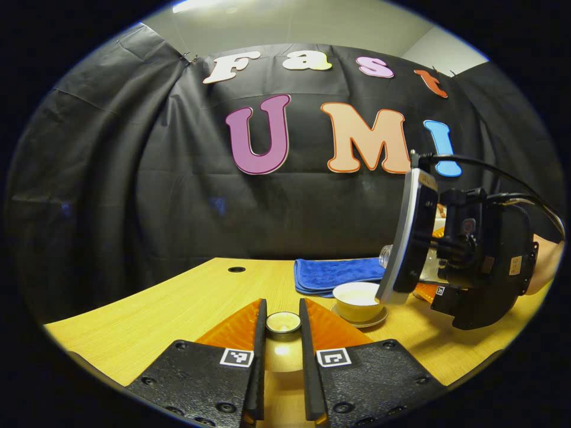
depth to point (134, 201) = 51 cm
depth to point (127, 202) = 49 cm
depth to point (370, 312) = 20 cm
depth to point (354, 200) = 62 cm
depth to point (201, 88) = 65 cm
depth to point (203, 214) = 67 cm
